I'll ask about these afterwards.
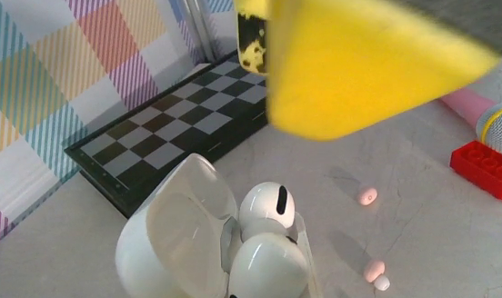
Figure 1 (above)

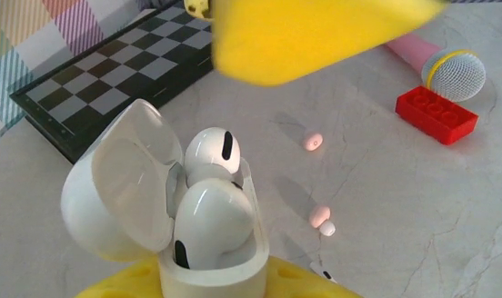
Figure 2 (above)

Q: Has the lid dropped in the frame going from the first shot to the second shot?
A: no
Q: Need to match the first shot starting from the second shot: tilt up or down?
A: up
